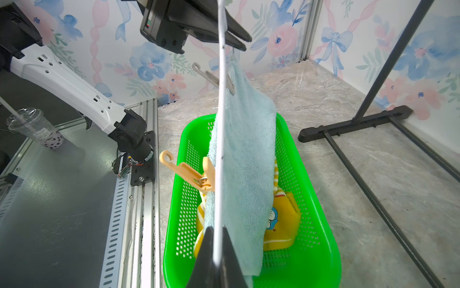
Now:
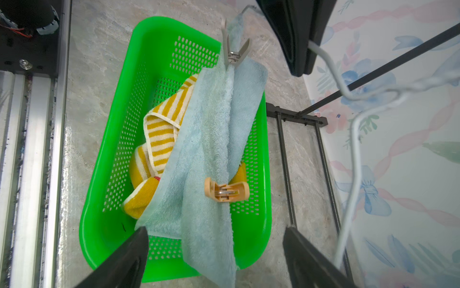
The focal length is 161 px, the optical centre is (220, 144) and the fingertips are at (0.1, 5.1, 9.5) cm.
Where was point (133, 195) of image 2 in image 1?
[197, 242]
